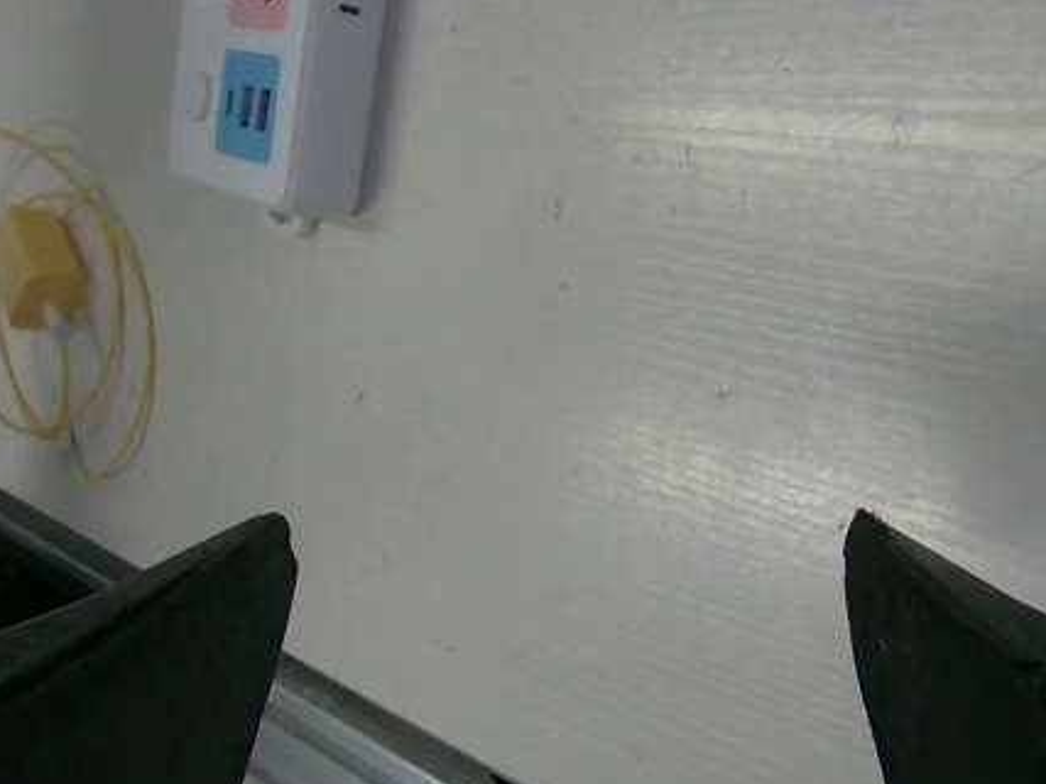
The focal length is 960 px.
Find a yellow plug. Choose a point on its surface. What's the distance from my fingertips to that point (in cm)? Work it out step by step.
Where the fingertips would meet: at (563, 538), depth ~ 14.9 cm
Yellow plug: at (30, 258), depth ~ 44.5 cm
Forward = object depth - fingertip depth = 44.5 - 14.9 = 29.6 cm
Right of the fingertips ~ -26.0 cm
Down from the fingertips ~ -9.4 cm
Total distance = sqrt(forward**2 + right**2 + down**2) = sqrt(29.6**2 + (-26.0)**2 + (-9.4)**2) = 40.5 cm
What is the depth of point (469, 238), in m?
0.301
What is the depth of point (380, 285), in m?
0.328
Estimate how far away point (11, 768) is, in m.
0.079
